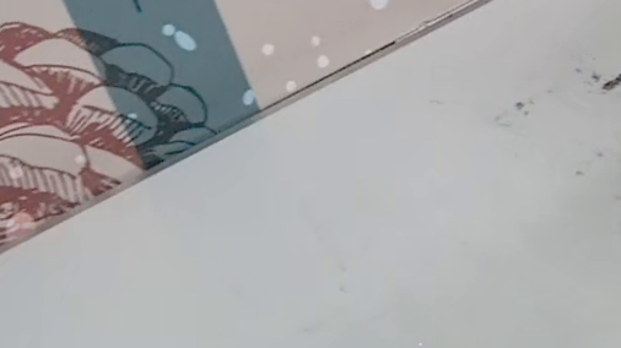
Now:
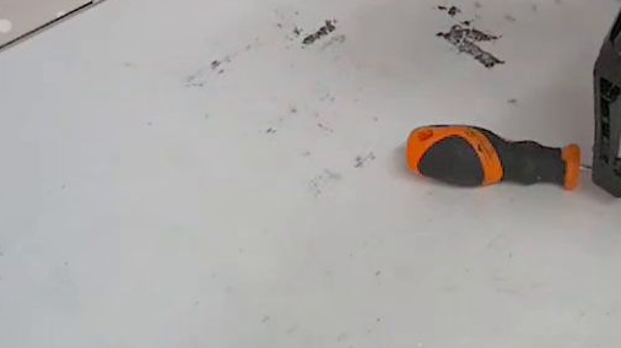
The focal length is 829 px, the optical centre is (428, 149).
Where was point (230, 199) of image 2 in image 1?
[546, 236]
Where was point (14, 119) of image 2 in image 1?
[341, 148]
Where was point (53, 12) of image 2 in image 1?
[362, 51]
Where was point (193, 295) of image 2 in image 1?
[520, 326]
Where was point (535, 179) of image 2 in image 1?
out of view
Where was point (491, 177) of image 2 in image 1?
out of view
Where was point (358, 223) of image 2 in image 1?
out of view
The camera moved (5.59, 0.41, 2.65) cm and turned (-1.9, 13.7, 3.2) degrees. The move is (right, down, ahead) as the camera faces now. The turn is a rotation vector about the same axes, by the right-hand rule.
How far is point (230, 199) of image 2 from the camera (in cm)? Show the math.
In image 1: (546, 236)
Lens distortion: small
Without the rotation = (546, 236) rotated by (1.9, -13.7, -3.2) degrees = (351, 207)
Shift in x = 351 - 230 = 121 px
Pixels from centre = 351 - 428 = -77 px
Depth = (focal length * move right - pixels from centre * move ahead) / shift = (829 * 5.59 - (-77) * 2.65) / 121 = (4634.11 - (-204.05)) / 121 = 4838.16 / 121 = 40.0 cm
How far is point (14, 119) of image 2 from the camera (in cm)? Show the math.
In image 1: (341, 148)
Lens distortion: small
Without the rotation = (341, 148) rotated by (1.9, -13.7, -3.2) degrees = (131, 130)
Shift in x = 131 - 14 = 117 px
Pixels from centre = 131 - 428 = -297 px
Depth = (focal length * move right - pixels from centre * move ahead) / shift = (829 * 5.59 - (-297) * 2.65) / 117 = (4634.11 - (-787.05)) / 117 = 5421.16 / 117 = 46.3 cm
